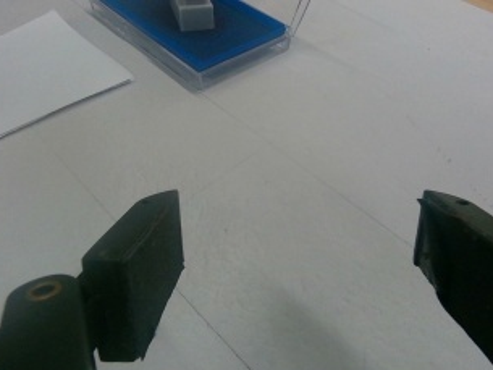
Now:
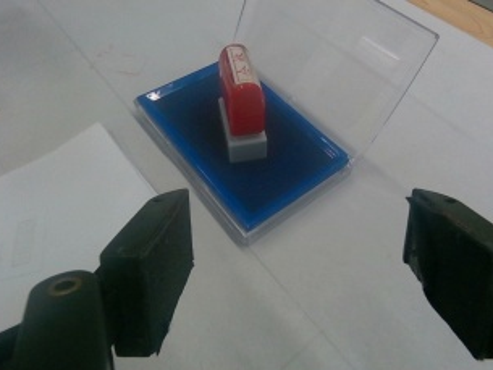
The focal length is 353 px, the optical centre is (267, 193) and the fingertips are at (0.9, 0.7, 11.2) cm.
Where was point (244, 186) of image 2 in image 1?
[196, 45]
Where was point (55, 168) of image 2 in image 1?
[12, 44]
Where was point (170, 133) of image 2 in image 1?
[125, 13]
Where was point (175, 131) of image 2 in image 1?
[129, 12]
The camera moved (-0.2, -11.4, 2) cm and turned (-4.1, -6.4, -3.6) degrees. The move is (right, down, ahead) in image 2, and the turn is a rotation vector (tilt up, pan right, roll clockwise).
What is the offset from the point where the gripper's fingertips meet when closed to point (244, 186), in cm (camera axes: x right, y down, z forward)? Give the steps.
In image 1: (196, 45)
Lens distortion: small
Without the rotation = (196, 45) rotated by (4.1, 6.4, 3.6) degrees = (245, 14)
Shift in y = 14 - 186 = -172 px
Pixels from centre = 14 - 193 = -179 px
Depth = (focal length · move down - pixels from centre · move ahead) / shift = (353 · (-11.4) - (-179) · 2) / (-172) = (-4024.2 - (-358)) / (-172) = -3666.2 / (-172) = 21.3 cm
Right of the camera = (x - centre x) · depth / focal length = (244 - 267) · 21.3 / 353 = -1.4 cm
Down from the camera = (y - centre y) · depth / focal length = (186 - 193) · 21.3 / 353 = -0.4 cm
Offset = (right, down, depth) - fingertips = (-1.4, -0.4, 21.3) - (0.9, 0.7, 11.2) = (-2.3, -1.1, 10.1) cm
Between the fingers? no
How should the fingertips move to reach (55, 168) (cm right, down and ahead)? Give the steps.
In image 1: (12, 44)
Lens distortion: small
Without the rotation = (12, 44) rotated by (4.1, 6.4, 3.6) degrees = (70, 11)
Shift in y = 11 - 168 = -157 px
Pixels from centre = 11 - 193 = -182 px
Depth = (focal length · move down - pixels from centre · move ahead) / shift = (353 · (-11.4) - (-182) · 2) / (-157) = (-4024.2 - (-364)) / (-157) = -3660.2 / (-157) = 23.3 cm
Right of the camera = (x - centre x) · depth / focal length = (55 - 267) · 23.3 / 353 = -14.0 cm
Down from the camera = (y - centre y) · depth / focal length = (168 - 193) · 23.3 / 353 = -1.7 cm
Offset = (right, down, depth) - fingertips = (-14.0, -1.7, 23.3) - (0.9, 0.7, 11.2) = (-14.9, -2.4, 12.1) cm
Between the fingers? no
